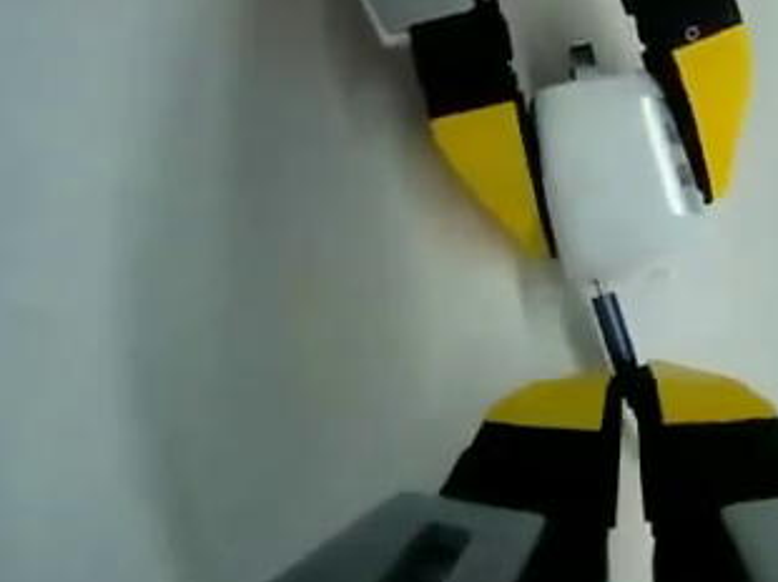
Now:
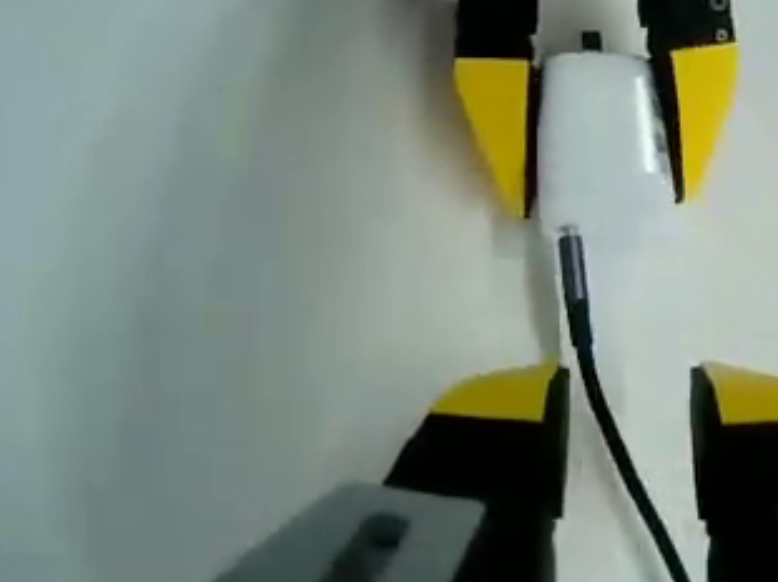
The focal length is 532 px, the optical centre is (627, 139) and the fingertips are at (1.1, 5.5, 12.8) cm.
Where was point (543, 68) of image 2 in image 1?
[534, 107]
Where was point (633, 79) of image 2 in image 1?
[638, 101]
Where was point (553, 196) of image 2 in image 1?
[577, 254]
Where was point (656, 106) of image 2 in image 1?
[670, 128]
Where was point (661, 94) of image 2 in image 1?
[671, 105]
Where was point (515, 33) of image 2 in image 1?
[490, 66]
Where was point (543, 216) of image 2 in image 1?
[570, 273]
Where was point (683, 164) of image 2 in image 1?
[712, 178]
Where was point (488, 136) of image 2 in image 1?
[491, 198]
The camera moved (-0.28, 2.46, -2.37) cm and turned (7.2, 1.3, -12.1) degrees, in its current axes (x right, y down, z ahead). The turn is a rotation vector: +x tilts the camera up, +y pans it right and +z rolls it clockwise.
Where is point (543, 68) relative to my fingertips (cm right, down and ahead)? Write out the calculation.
In image 1: (534, 107)
Lens distortion: small
With the camera's turn undone = (534, 107) rotated by (-7.2, -1.3, 12.1) degrees = (524, 153)
Disparity in y = 153 − 68 = 85 px
Pixels from centre = 153 − 139 = 14 px
Depth = (focal length × move down − pixels from centre × move ahead) ÷ disparity = (532 × 2.46 − 14 × (-2.37)) ÷ 85 = (1308.72 − (-33.18)) ÷ 85 = 1341.9 ÷ 85 = 15.8 cm
Right of the camera = (x − centre x) × depth ÷ focal length = (543 − 627) × 15.8 ÷ 532 = -2.5 cm
Down from the camera = (y − centre y) × depth ÷ focal length = (68 − 139) × 15.8 ÷ 532 = -2.1 cm
From the fingertips = (right, down, depth) − fingertips = (-2.5, -2.1, 15.8) − (1.1, 5.5, 12.8) = (-3.6, -7.6, 3.0) cm
Between the fingers? no
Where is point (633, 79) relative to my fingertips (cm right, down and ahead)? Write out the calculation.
In image 1: (638, 101)
Lens distortion: small
With the camera's turn undone = (638, 101) rotated by (-7.2, -1.3, 12.1) degrees = (627, 169)
Disparity in y = 169 − 79 = 90 px
Pixels from centre = 169 − 139 = 30 px
Depth = (focal length × move down − pixels from centre × move ahead) ÷ disparity = (532 × 2.46 − 30 × (-2.37)) ÷ 90 = (1308.72 − (-71.1)) ÷ 90 = 1379.82 ÷ 90 = 15.3 cm
Right of the camera = (x − centre x) × depth ÷ focal length = (633 − 627) × 15.3 ÷ 532 = 0.2 cm
Down from the camera = (y − centre y) × depth ÷ focal length = (79 − 139) × 15.3 ÷ 532 = -1.7 cm
From the fingertips = (right, down, depth) − fingertips = (0.2, -1.7, 15.3) − (1.1, 5.5, 12.8) = (-0.9, -7.2, 2.5) cm
Between the fingers? no
